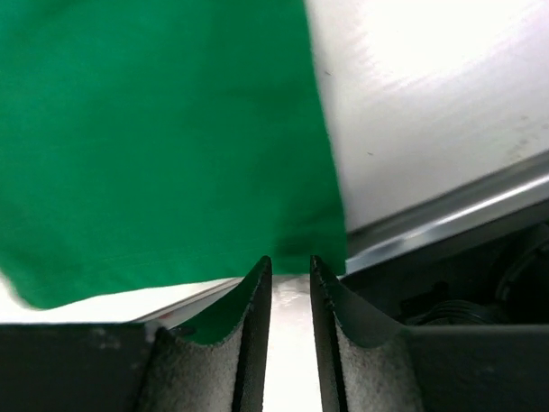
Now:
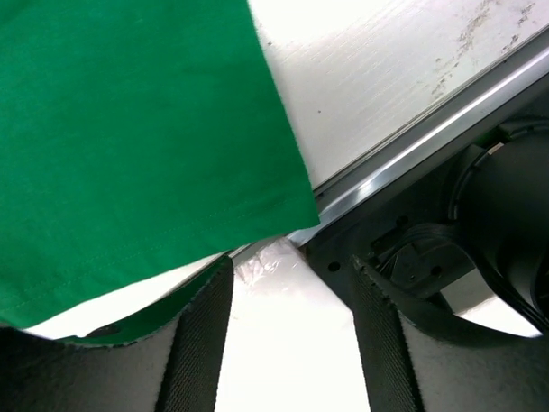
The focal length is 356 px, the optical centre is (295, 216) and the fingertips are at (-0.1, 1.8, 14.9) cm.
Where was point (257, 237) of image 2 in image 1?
[278, 271]
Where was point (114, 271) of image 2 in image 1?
[131, 273]
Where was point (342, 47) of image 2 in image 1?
[412, 87]
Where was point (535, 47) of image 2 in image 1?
out of view
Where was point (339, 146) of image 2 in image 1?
[387, 193]
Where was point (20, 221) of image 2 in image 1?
[47, 211]
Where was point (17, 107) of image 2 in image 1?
[55, 104]
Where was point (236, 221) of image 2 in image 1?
[259, 250]
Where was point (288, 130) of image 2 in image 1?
[331, 167]
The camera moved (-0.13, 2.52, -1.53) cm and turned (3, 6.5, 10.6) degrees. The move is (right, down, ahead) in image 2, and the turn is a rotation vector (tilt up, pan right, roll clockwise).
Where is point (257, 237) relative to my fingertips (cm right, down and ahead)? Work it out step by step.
Match in image 1: (278, 271)
Lens distortion: small
Without the rotation = (278, 271) rotated by (-3, -6.5, -10.6) degrees = (249, 297)
Shift in y = 297 - 237 = 60 px
Pixels from centre = 297 - 216 = 81 px
Depth = (focal length * move down - pixels from centre * move ahead) / shift = (356 * 2.52 - 81 * (-1.53)) / 60 = (897.12 - (-123.93)) / 60 = 1021.05 / 60 = 17.0 cm
Right of the camera = (x - centre x) * depth / focal length = (257 - 295) * 17.0 / 356 = -1.8 cm
Down from the camera = (y - centre y) * depth / focal length = (237 - 216) * 17.0 / 356 = 1.0 cm
From the fingertips = (right, down, depth) - fingertips = (-1.8, 1.0, 17.0) - (-0.1, 1.8, 14.9) = (-1.7, -0.8, 2.1) cm
If I closed now, would that point be between the fingertips? no
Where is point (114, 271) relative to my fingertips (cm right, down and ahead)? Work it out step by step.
Match in image 1: (131, 273)
Lens distortion: small
Without the rotation = (131, 273) rotated by (-3, -6.5, -10.6) degrees = (93, 332)
Shift in y = 332 - 271 = 61 px
Pixels from centre = 332 - 216 = 116 px
Depth = (focal length * move down - pixels from centre * move ahead) / shift = (356 * 2.52 - 116 * (-1.53)) / 61 = (897.12 - (-177.48)) / 61 = 1074.6 / 61 = 17.6 cm
Right of the camera = (x - centre x) * depth / focal length = (114 - 295) * 17.6 / 356 = -8.9 cm
Down from the camera = (y - centre y) * depth / focal length = (271 - 216) * 17.6 / 356 = 2.7 cm
From the fingertips = (right, down, depth) - fingertips = (-8.9, 2.7, 17.6) - (-0.1, 1.8, 14.9) = (-8.8, 0.9, 2.7) cm
If I closed now, would that point be between the fingertips? no
